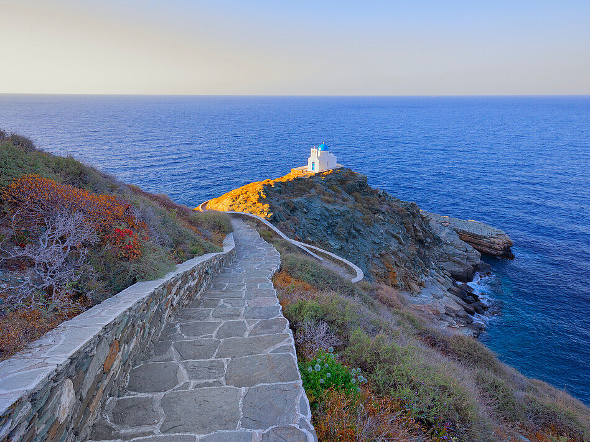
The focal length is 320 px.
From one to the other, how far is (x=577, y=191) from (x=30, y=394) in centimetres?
5948

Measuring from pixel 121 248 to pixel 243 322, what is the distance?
7.78ft

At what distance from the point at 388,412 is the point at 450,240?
30.8m

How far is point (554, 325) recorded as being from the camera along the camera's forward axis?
69.1ft

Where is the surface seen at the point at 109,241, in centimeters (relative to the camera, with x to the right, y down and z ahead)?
(-303, 34, 515)

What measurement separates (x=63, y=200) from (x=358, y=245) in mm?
19758

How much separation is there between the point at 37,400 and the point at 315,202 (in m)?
22.7

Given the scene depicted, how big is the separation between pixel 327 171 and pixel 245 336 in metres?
30.5

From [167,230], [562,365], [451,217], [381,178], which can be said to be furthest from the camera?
[381,178]

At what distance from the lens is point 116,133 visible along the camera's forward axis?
75846mm

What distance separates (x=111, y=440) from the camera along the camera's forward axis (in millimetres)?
3031

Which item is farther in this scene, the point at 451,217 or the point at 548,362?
the point at 451,217

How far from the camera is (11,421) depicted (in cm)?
219

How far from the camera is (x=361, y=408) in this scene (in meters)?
3.77

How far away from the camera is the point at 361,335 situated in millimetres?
5343

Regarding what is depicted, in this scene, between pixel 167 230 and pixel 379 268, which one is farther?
pixel 379 268

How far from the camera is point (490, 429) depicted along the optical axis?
4.69m

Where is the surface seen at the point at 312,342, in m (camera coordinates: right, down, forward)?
(0.27, 1.91, 5.04)

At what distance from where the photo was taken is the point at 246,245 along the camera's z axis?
13.5 m

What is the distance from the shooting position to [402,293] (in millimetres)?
19944

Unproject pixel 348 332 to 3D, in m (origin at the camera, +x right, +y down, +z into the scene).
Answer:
(0.94, 1.97, 5.65)

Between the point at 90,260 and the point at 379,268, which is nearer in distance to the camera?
the point at 90,260

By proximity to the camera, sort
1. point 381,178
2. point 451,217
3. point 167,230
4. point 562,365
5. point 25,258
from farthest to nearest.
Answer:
point 381,178 → point 451,217 → point 562,365 → point 167,230 → point 25,258
